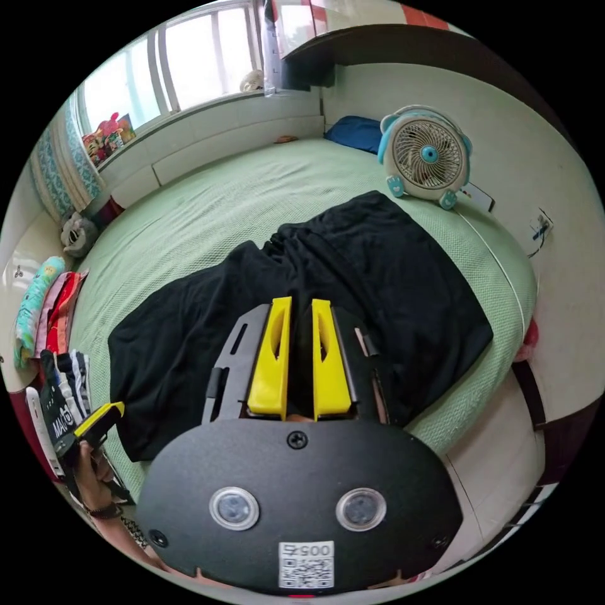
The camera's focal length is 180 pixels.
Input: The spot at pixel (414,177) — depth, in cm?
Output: Around 40.9 centimetres
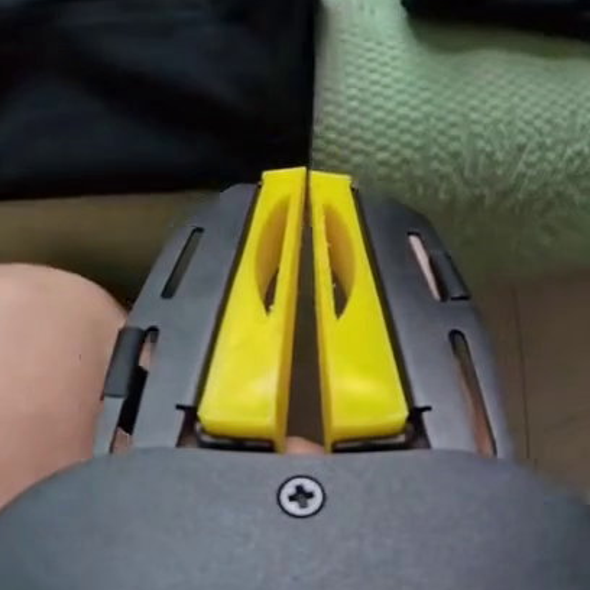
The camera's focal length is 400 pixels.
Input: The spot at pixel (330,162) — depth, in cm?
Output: Around 21.5 centimetres
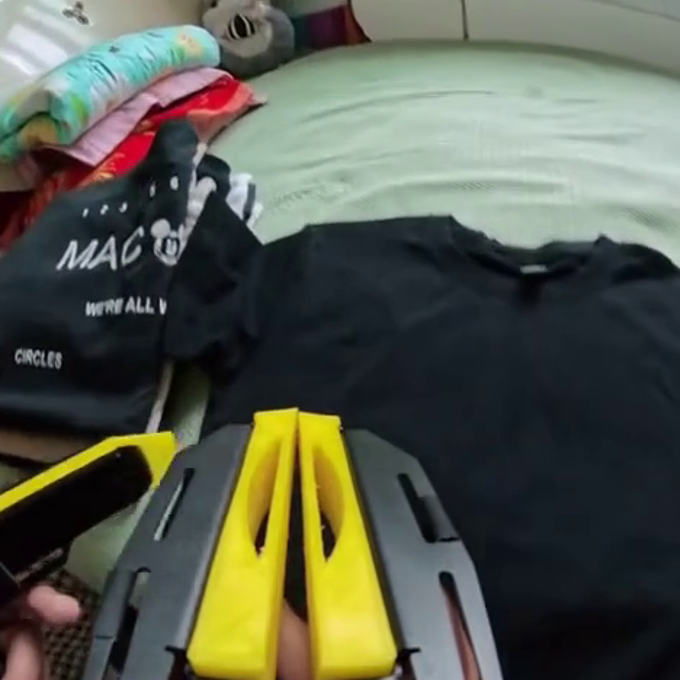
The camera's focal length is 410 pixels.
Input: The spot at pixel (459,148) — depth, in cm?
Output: Around 63.3 centimetres
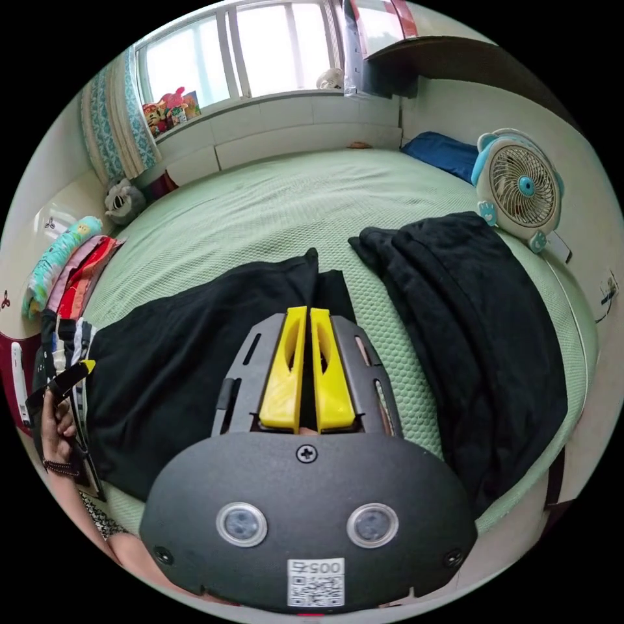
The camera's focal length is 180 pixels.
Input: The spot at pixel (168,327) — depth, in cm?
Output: Around 22.9 centimetres
